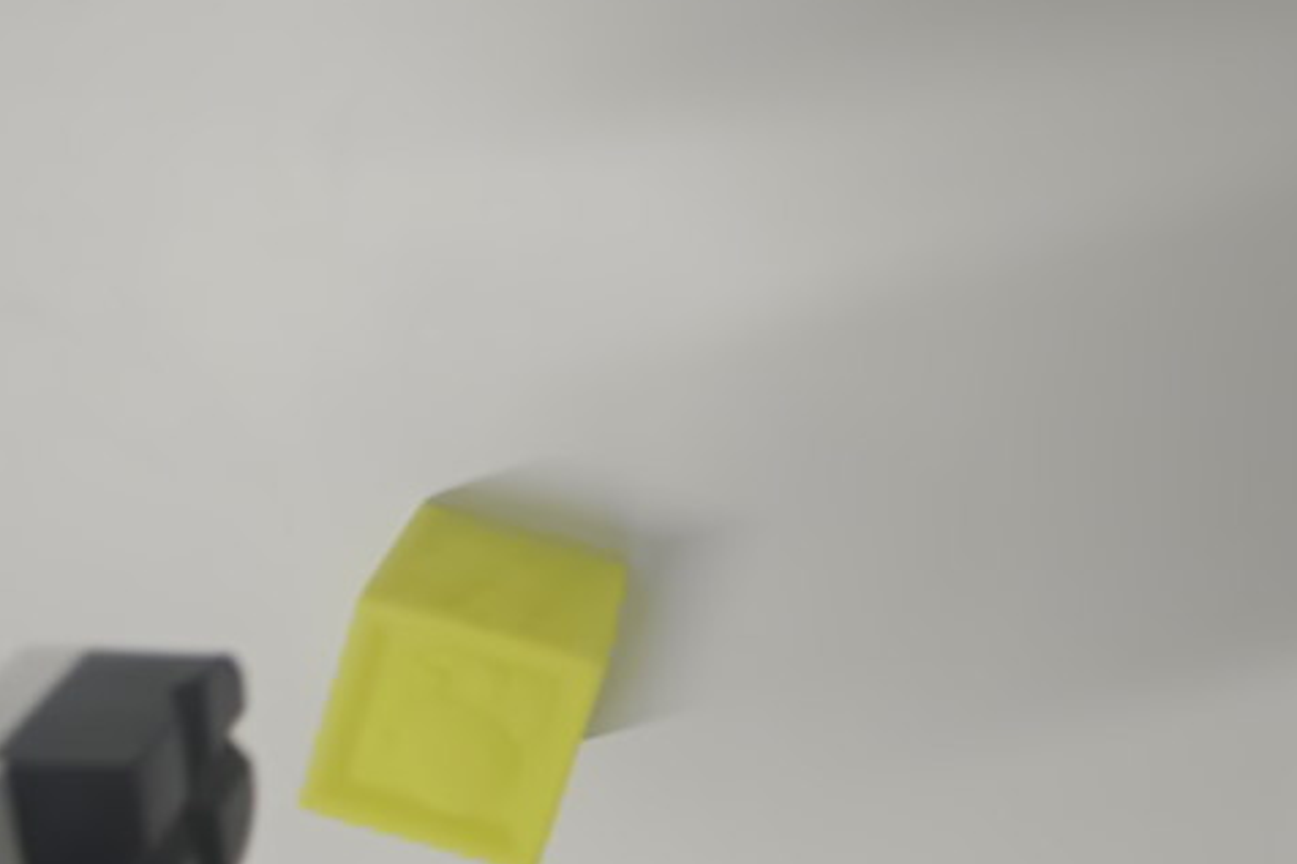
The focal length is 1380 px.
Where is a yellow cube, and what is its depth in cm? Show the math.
Location: (486, 617)
Opposite edges: (419, 840), (515, 527)
Size in pixels = sqrt((515 - 419)^2 + (840 - 527)^2) = 327 px
Real size: about 7.5 cm
Distance = focal length * real size / size in pixels = 1380 * 7.5 / 327 = 31.7 cm
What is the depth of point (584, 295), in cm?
33.3
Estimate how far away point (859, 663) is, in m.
0.36
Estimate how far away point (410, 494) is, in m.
0.34
